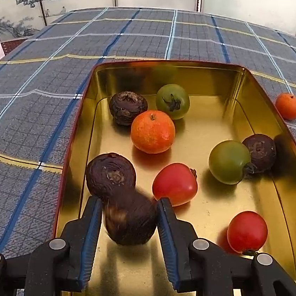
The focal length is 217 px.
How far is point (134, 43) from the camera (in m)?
0.367
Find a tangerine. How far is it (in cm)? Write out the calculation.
Pixel: (153, 132)
Edge pixels: (130, 132), (175, 132)
Span in pixels = 175 - 130 = 45 px
True span ≈ 3.9 cm
Depth = focal length · true span / span in pixels = 217 · 3.9 / 45 = 18.8 cm
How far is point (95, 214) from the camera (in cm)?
10.1
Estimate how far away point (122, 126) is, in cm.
22.6
